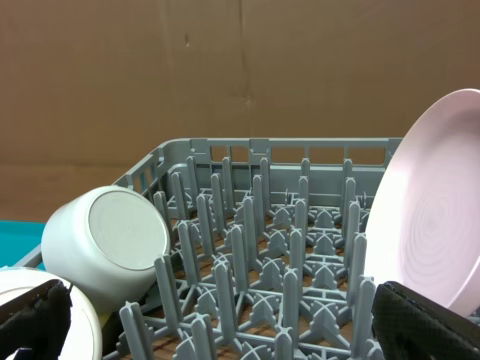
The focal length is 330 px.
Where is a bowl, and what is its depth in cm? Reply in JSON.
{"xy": [103, 245], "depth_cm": 26.5}
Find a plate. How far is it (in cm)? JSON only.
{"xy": [449, 210], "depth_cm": 24.0}
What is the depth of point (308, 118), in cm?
58.0
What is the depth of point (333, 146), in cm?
44.7
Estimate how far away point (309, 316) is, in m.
0.295
